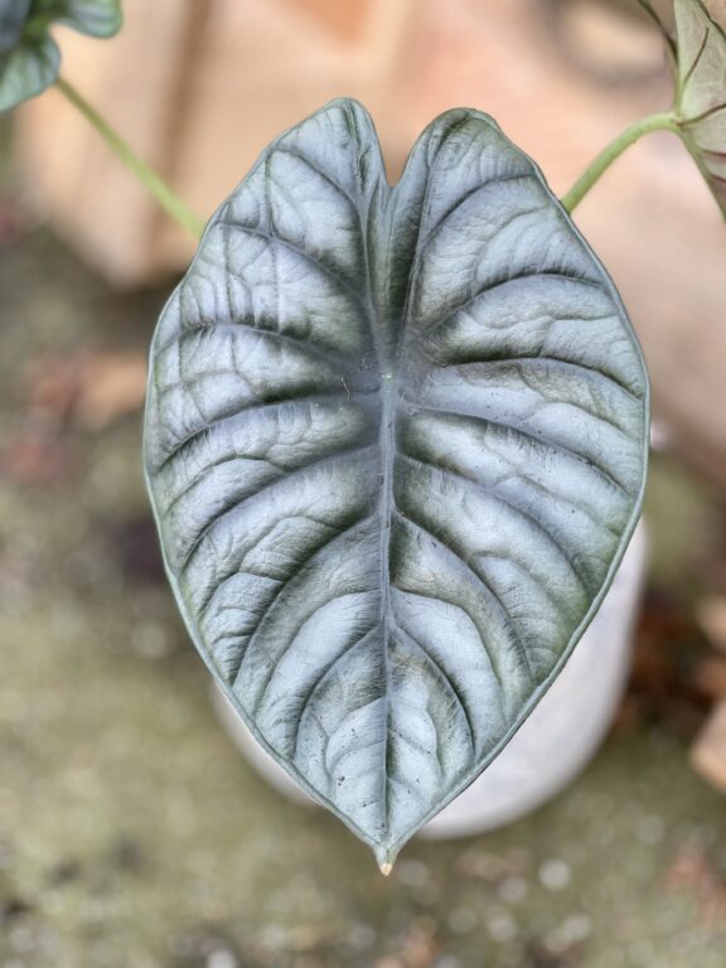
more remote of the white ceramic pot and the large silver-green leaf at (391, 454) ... the white ceramic pot
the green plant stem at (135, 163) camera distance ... 18 in
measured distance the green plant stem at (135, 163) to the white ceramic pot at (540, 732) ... 7 in
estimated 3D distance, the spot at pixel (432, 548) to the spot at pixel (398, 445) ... 1 in
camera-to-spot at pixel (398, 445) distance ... 16 in
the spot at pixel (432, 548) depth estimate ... 15 in
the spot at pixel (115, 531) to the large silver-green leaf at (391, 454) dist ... 10 in
